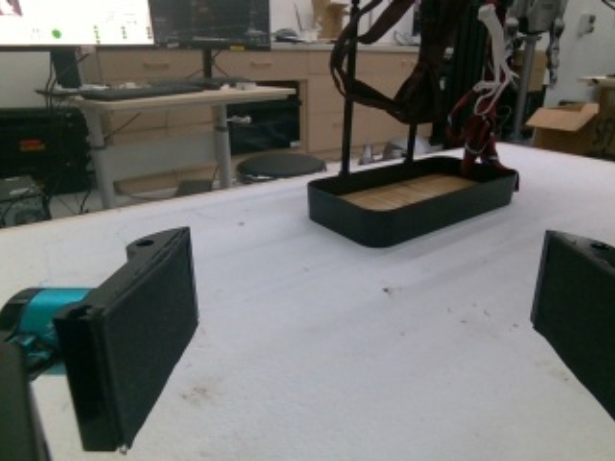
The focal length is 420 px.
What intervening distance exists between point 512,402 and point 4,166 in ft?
9.409

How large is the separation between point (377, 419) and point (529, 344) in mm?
97

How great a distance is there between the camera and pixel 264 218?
38.1 cm

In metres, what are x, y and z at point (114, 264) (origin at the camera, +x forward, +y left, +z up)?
(0.303, 0.138, -0.024)

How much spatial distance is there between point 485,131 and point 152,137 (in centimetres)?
229.7

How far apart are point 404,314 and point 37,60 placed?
316.1 cm

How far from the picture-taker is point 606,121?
1807 millimetres

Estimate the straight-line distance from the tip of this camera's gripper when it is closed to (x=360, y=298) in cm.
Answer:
14.8

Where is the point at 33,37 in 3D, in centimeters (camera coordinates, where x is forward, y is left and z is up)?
(138.1, 88.9, 62.8)

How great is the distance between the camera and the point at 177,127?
2.446 meters

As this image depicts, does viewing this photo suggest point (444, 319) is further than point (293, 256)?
No

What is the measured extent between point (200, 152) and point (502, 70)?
5.987 feet

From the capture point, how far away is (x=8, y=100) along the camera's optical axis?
8.605 feet

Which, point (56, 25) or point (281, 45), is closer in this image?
point (56, 25)

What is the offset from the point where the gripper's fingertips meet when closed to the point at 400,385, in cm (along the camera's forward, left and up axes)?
(7.6, -2.9, -6.3)

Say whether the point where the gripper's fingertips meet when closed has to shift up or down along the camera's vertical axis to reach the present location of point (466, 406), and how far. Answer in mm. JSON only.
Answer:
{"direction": "down", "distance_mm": 68}

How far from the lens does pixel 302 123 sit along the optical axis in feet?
9.460

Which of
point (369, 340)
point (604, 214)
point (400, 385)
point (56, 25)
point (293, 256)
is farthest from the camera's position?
point (56, 25)

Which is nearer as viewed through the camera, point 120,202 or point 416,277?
point 416,277

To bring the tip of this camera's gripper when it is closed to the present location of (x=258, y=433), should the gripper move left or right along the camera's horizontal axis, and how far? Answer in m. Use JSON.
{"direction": "left", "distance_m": 0.033}

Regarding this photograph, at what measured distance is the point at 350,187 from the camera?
0.410 metres

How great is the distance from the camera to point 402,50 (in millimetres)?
2955

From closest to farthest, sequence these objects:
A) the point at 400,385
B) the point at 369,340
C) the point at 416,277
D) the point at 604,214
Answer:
the point at 400,385 → the point at 369,340 → the point at 416,277 → the point at 604,214

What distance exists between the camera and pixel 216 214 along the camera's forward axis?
39.2cm

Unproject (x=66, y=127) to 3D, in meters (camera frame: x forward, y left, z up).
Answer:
(2.437, 1.383, 0.591)

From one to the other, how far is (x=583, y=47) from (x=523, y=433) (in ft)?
12.614

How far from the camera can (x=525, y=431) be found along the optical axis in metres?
0.163
